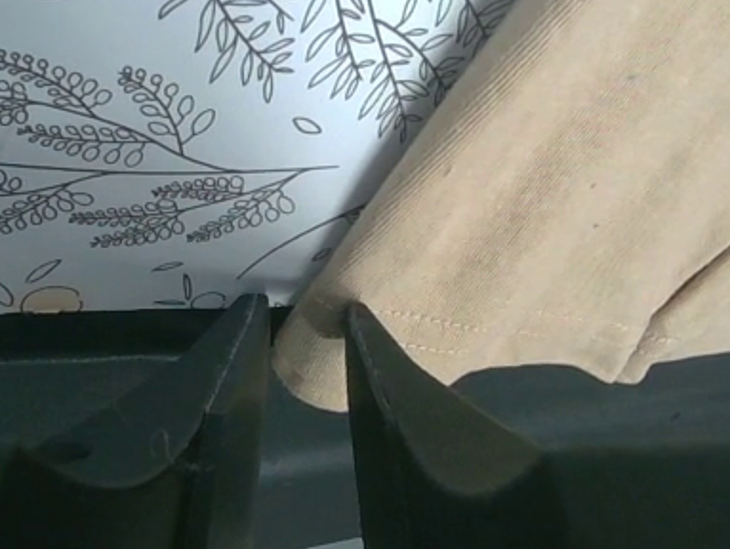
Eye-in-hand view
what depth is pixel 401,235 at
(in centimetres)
Relative to the camera, pixel 401,235 sits at a depth of 13.8 cm.
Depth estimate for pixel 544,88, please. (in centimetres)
The range from the camera to pixel 544,88 is 12.3 cm.
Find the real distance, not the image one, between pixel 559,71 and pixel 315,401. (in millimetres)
Pixel 559,71 and pixel 315,401 sit about 87 mm from each other.
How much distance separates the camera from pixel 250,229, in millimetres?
Measured from the camera, pixel 250,229 is 132 mm away.
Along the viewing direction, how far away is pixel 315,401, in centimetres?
In camera coordinates, pixel 315,401 has a depth of 16.8 cm.
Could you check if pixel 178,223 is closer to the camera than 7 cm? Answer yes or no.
No
